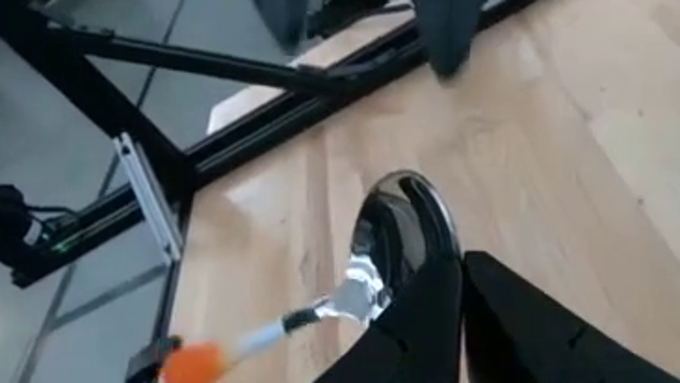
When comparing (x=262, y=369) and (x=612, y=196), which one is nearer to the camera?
(x=612, y=196)

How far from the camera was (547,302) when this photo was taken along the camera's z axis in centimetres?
8.1

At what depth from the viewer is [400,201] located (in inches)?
4.79

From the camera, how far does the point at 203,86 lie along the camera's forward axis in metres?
3.306

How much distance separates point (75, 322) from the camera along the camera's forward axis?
2.379 m

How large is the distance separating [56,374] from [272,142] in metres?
1.879

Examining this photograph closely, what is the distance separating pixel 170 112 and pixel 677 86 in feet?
10.228

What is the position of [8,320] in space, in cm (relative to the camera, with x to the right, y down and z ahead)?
(-139.6, 54.4, 269.6)

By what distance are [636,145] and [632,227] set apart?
0.238 ft

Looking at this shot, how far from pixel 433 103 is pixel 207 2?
4085mm

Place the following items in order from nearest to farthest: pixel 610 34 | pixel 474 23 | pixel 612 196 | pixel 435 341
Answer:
pixel 435 341, pixel 474 23, pixel 612 196, pixel 610 34

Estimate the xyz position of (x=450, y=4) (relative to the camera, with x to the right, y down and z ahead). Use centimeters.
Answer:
(3.0, -5.1, 15.9)

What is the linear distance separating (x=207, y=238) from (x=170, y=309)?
8.6 centimetres

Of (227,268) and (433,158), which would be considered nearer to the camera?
(433,158)

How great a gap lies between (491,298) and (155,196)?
638 millimetres

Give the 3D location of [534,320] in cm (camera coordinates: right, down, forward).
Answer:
(2.5, 1.6, 7.4)

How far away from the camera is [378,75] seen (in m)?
0.654

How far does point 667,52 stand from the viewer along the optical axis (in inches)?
17.83

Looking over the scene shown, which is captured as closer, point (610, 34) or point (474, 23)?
point (474, 23)

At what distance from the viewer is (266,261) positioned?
57.1 centimetres

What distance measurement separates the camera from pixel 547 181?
44.0 cm

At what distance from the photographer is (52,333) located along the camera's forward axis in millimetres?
2414

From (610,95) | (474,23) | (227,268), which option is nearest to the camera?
(474,23)
